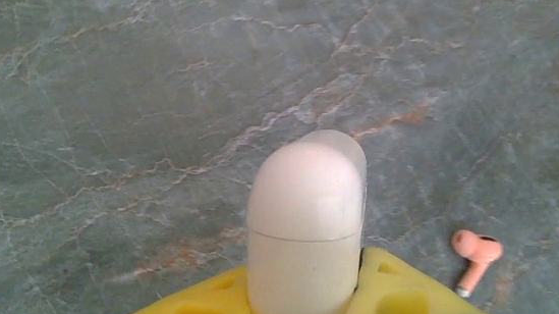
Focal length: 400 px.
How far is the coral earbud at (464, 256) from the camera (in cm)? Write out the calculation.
Actual size ≈ 2.0 cm
Endpoints: (452, 247), (484, 272)
Size in pixels = √((484 - 452)² + (272 - 247)²) = 41 px
Depth = focal length × actual size / size in pixels = 400 × 2.0 / 41 = 19.5 cm
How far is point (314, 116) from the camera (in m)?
0.190
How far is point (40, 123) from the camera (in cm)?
14.1
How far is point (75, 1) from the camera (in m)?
0.160
